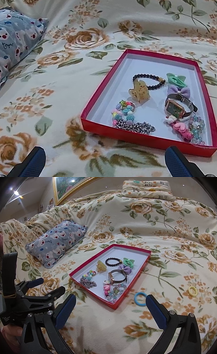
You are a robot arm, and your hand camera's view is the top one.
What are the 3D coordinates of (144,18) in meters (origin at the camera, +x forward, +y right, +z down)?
(0.564, 0.152, -0.304)

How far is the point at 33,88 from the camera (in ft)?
1.245

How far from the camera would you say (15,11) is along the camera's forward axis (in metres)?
0.596

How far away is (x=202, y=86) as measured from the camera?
0.906 ft

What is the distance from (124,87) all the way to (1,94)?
39.4 cm

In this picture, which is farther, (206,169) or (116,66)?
(116,66)

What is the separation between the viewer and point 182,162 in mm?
78

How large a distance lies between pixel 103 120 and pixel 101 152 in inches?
2.19

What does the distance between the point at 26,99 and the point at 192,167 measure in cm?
38.4

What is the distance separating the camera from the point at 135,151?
0.190 m

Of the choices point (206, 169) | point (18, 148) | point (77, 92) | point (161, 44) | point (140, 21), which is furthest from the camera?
point (140, 21)

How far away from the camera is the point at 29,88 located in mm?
383

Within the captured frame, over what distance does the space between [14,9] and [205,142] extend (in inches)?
37.03

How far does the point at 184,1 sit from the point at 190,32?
15.5 cm

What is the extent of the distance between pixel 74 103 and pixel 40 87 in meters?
0.146

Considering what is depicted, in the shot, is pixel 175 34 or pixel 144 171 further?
pixel 175 34

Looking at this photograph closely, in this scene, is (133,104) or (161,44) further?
(161,44)

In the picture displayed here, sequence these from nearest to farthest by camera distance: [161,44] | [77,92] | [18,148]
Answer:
[18,148] < [77,92] < [161,44]

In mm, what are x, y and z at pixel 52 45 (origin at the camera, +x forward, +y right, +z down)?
(601, -248, -199)

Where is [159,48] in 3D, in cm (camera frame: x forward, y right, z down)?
(50.0, 18.7, -15.1)

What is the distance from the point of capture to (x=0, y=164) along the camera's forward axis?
19.7 cm

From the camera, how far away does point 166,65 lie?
15.44 inches

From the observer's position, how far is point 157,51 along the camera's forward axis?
19.35 inches
